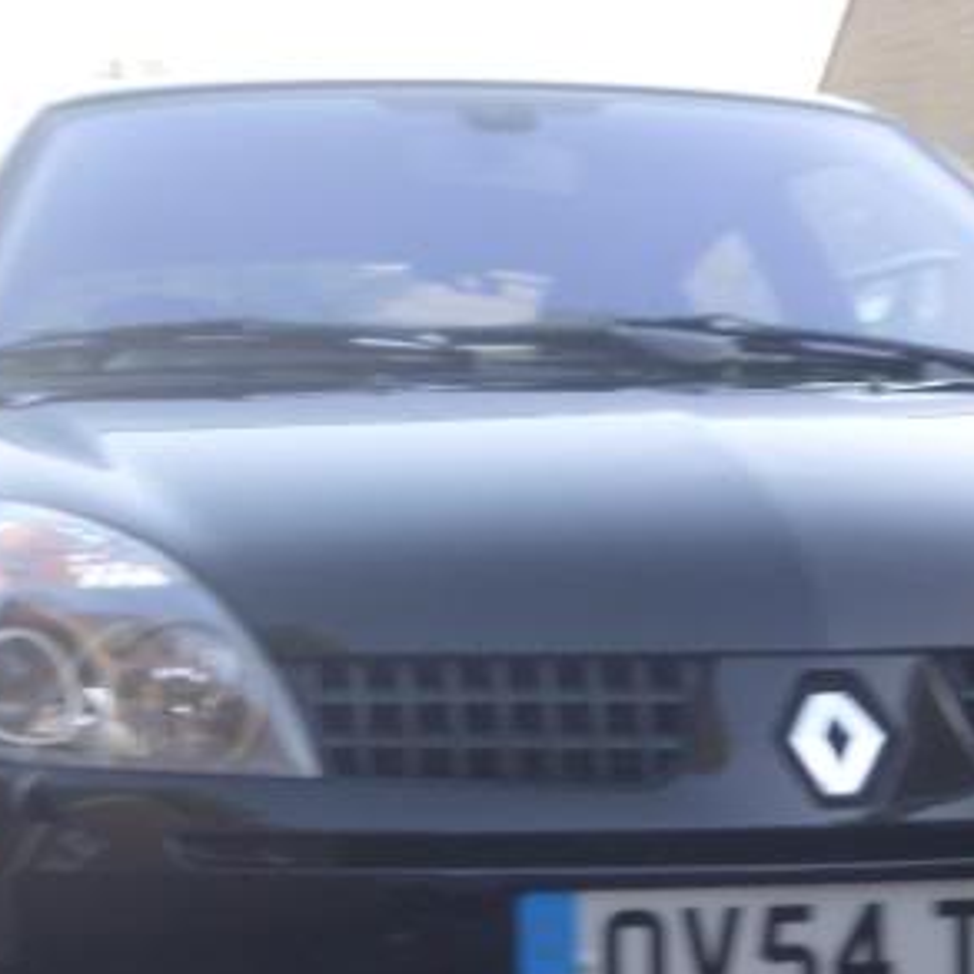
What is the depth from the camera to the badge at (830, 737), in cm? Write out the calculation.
Edges: (835, 684), (835, 803)
Real size across the view: about 9.3 cm
Apparent size = 803 - 684 = 119 px
Focal length: about 3070 px
Depth = focal length * real size / apparent size = 3070 * 9.3 / 119 = 239.9 cm
